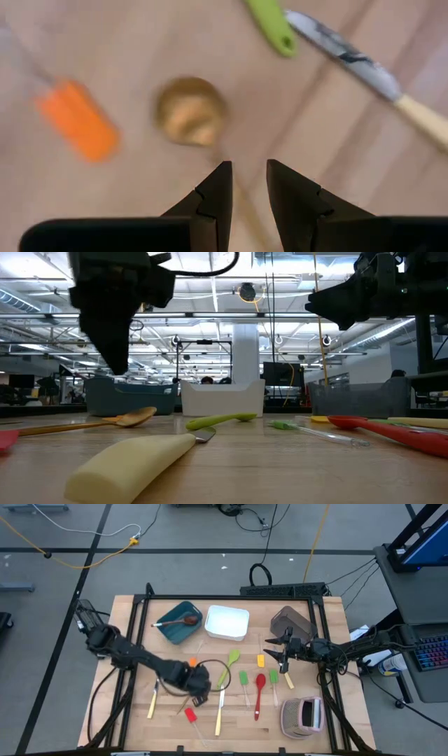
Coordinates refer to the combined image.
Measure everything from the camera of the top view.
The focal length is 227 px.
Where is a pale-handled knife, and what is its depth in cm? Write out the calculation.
Location: (370, 70)
Endpoints: (365, 82), (379, 64)
Size in the image = √((379 - 365)² + (82 - 64)²) = 23 px
Real size ≈ 1.7 cm
Distance = focal length × real size / size in the image = 227 × 1.7 / 23 = 16.8 cm
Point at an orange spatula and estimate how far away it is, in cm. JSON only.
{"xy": [77, 130], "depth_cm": 16.1}
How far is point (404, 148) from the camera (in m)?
0.179
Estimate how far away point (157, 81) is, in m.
0.164
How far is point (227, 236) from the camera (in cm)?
8.2
